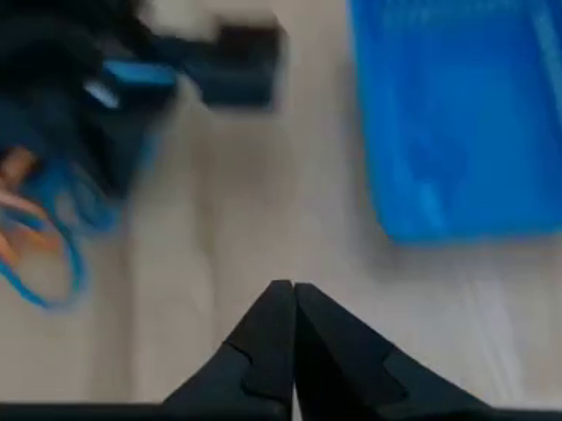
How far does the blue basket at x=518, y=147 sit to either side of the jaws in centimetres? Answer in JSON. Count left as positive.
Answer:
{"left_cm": -13.0}
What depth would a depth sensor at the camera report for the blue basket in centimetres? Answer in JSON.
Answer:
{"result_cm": 25.7}
